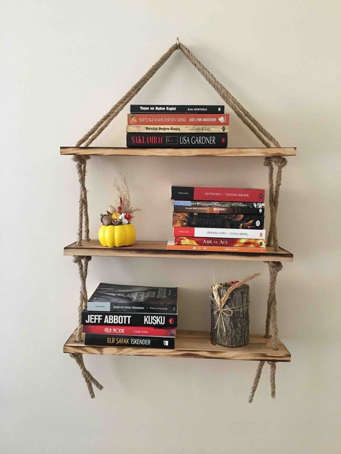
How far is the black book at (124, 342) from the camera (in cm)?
121.4
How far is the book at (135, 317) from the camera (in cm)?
120.9
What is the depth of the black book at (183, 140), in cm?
116.2
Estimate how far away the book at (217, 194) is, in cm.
119.2
